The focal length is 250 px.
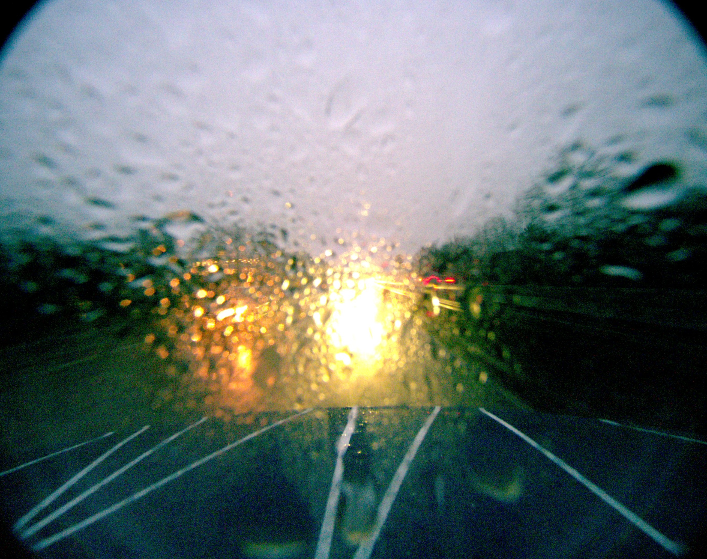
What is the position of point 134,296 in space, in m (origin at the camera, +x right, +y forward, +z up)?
(-15.07, 16.96, -0.97)

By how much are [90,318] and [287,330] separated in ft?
41.1

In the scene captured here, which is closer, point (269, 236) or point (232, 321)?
point (232, 321)

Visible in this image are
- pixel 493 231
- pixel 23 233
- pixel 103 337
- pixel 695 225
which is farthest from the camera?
pixel 493 231

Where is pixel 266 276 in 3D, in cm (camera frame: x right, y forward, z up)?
(-1509, 4257, 103)

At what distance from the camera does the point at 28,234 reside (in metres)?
13.3

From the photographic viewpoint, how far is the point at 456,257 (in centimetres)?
5254

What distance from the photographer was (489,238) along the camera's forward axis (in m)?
42.2

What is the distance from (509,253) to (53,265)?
49.9 m

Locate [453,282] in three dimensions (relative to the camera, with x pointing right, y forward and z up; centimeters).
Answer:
(829, 2086, -4)

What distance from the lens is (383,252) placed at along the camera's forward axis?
19.7 metres

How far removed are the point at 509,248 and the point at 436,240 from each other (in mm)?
42226

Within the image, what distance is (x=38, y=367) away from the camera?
17.6ft

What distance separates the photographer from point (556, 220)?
94.1ft

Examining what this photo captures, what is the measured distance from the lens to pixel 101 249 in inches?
659

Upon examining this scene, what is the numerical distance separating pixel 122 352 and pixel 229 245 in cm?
3817

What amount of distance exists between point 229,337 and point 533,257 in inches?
1423

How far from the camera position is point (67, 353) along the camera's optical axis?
646 centimetres

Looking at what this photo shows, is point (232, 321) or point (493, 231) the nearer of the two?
point (232, 321)

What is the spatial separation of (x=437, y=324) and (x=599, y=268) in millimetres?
22063

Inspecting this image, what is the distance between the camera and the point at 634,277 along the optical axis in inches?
709

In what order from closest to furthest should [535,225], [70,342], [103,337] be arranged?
1. [70,342]
2. [103,337]
3. [535,225]

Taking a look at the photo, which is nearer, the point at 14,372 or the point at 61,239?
the point at 14,372
